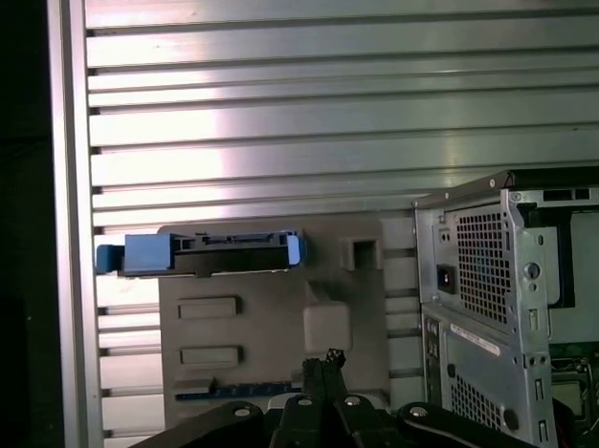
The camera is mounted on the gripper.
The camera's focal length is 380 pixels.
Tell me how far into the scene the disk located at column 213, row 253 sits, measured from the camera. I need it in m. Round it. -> 0.22 m
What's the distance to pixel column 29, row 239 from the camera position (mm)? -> 1151 mm
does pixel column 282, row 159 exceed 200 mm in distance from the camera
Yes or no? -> yes
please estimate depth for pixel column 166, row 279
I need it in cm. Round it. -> 36 cm
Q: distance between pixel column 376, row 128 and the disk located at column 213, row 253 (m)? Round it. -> 0.23 m
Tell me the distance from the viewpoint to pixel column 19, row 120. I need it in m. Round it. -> 1.16 m
